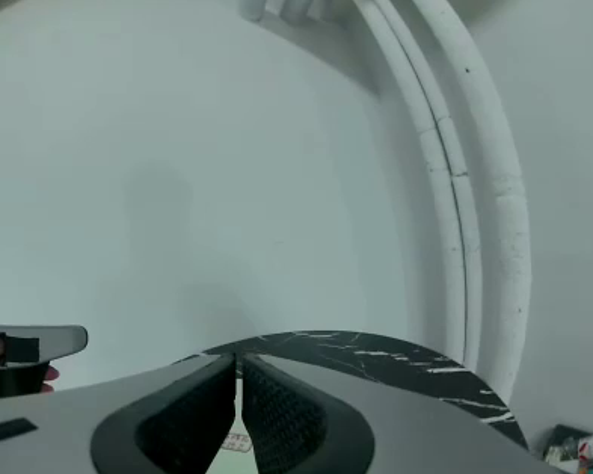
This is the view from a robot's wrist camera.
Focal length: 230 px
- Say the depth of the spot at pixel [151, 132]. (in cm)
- approx. 58.6 cm
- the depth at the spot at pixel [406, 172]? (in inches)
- approx. 37.0 in
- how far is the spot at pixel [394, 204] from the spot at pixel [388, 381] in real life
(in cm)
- approx. 71.2 cm
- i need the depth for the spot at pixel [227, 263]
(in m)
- approx. 0.663 m
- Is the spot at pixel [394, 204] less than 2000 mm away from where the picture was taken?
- yes
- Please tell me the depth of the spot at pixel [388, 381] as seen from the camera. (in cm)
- approx. 38.7 cm
